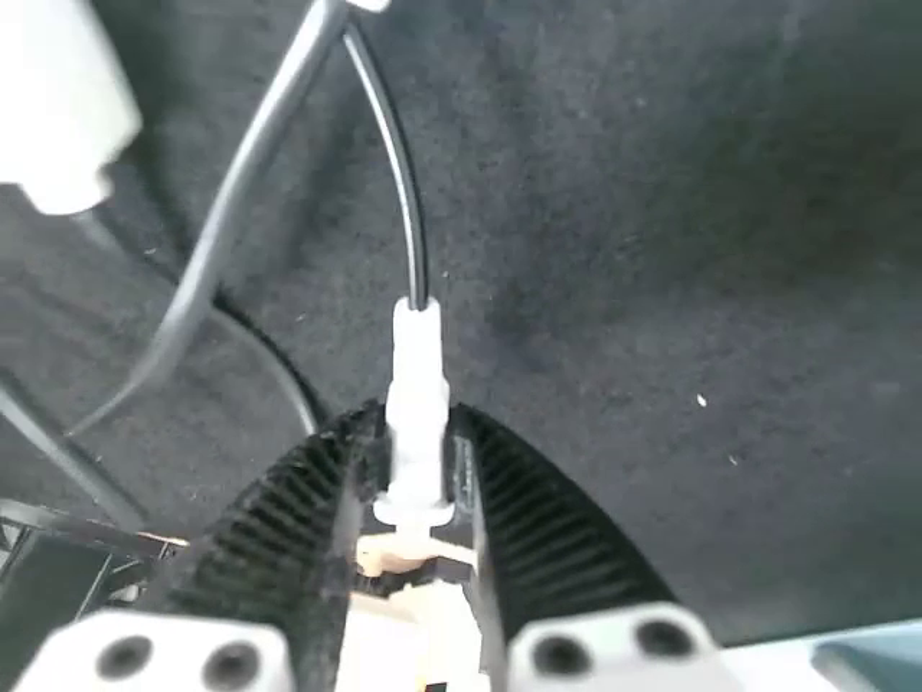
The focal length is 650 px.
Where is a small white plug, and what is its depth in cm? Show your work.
Position in the image: (414, 505)
Edge pixels: (414, 312), (414, 532)
Span in the image = 532 − 312 = 220 px
Physical span ≈ 4.4 cm
Depth = focal length × physical span / span in the image = 650 × 4.4 / 220 = 13.0 cm
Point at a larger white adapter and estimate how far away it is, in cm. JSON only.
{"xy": [68, 111], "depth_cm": 10.1}
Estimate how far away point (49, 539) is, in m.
0.258
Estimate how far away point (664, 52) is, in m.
0.095
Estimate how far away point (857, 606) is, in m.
0.209
